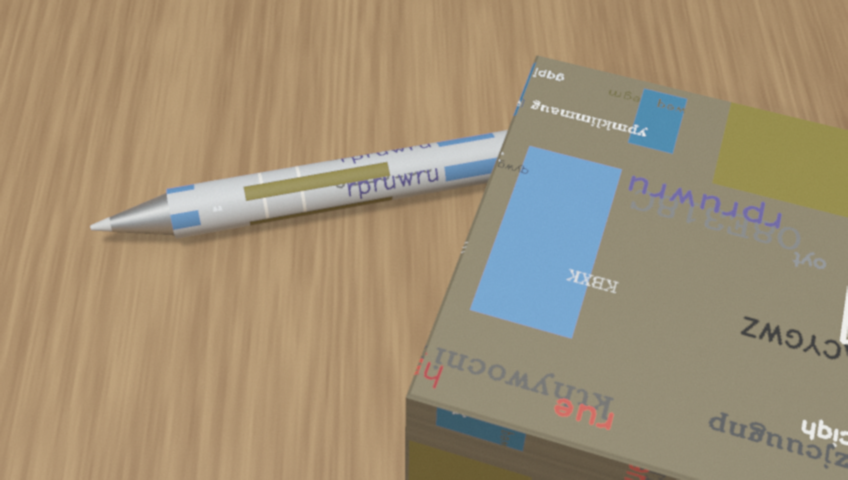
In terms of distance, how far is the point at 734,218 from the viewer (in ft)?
0.84

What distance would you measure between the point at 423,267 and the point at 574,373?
0.09m

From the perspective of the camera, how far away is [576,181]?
10.28 inches

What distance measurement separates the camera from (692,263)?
0.25m

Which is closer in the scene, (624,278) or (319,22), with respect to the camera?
(624,278)

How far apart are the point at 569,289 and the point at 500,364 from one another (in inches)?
0.92

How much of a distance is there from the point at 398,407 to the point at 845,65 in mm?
182

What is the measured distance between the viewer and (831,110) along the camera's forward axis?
356mm

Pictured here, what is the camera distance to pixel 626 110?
0.27m

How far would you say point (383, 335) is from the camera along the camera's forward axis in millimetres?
306

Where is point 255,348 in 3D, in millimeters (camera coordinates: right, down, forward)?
(-43, 28, 303)

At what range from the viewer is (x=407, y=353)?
11.94 inches

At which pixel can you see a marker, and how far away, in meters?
(312, 188), 0.319 meters

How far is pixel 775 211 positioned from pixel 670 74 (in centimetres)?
11.5

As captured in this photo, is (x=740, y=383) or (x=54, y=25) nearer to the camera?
(x=740, y=383)

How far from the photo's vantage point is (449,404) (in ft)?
0.75

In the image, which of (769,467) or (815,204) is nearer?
(769,467)

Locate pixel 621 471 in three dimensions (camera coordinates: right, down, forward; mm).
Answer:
(38, 44, 225)
